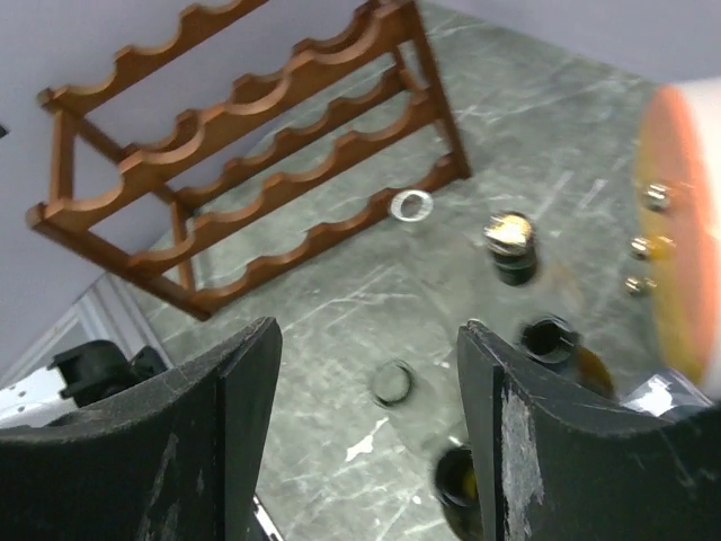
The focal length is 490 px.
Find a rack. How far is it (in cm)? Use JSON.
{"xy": [386, 25], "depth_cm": 44.8}
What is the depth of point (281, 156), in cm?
78.1
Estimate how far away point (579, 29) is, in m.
0.659
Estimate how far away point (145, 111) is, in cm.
71.8
